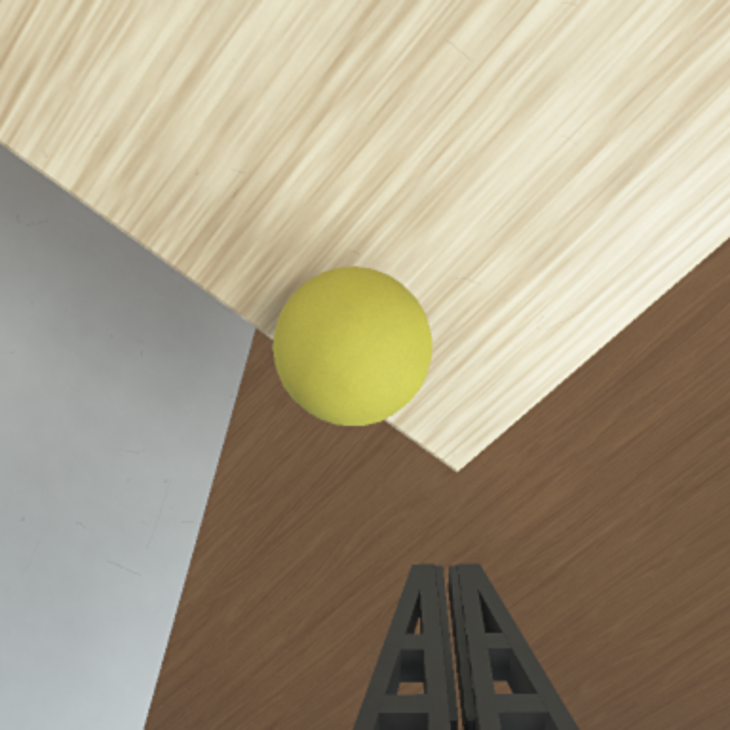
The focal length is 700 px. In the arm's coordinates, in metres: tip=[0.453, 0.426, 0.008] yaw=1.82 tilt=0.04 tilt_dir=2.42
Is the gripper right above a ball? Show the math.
Ball: at (352, 346)
Going straight down, the gripper lands at: (411, 344)
Gap right in the picture ≈ -0.016 m
Gap up in the picture ≈ 0.003 m
Picture right, in the arm's axes = (cos(yaw), sin(yaw)) = (cos(1.82), sin(1.82)) = (-0.247, 0.969)
Picture up, in the arm's axes = (-sin(yaw), cos(yaw)) = (-0.969, -0.247)
Move = gap right * picture right + gap up * picture up = -0.016 * (-0.247, 0.969) + 0.003 * (-0.969, -0.247) = (0.001, -0.016) m
New position = tip + move = (0.453, 0.426) + (0.001, -0.016) = (0.454, 0.410) m
Distance to move = sqrt(0.001^2 + (-0.016)^2) = 0.016 m
Lined up (within 0.02 m)? 0.016 < 0.02, so yes
